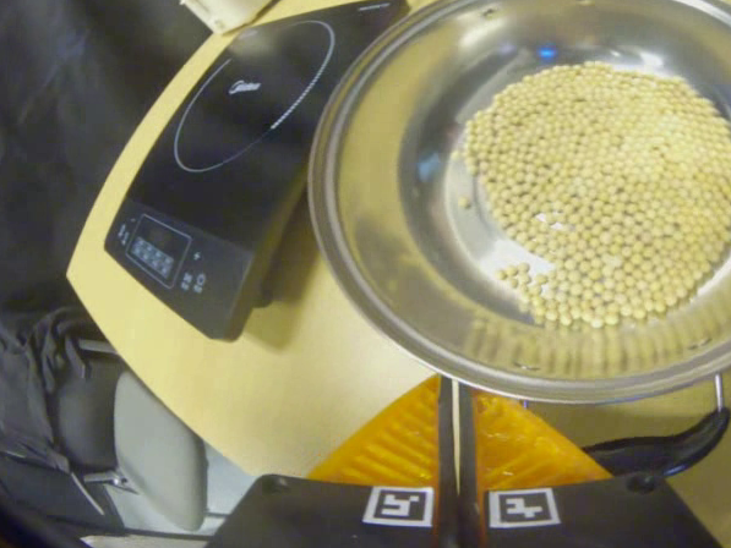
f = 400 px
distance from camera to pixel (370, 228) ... 7.9 inches.
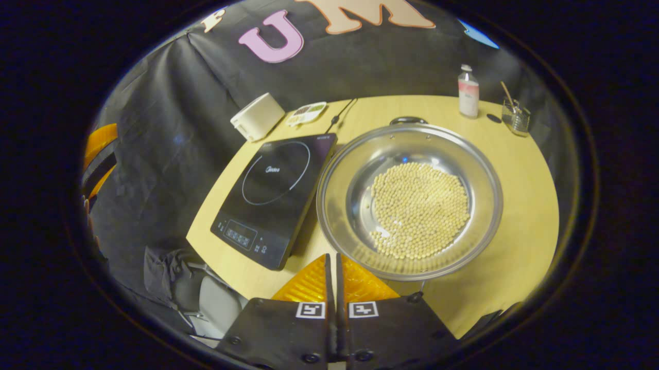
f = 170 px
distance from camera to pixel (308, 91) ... 21.8 inches.
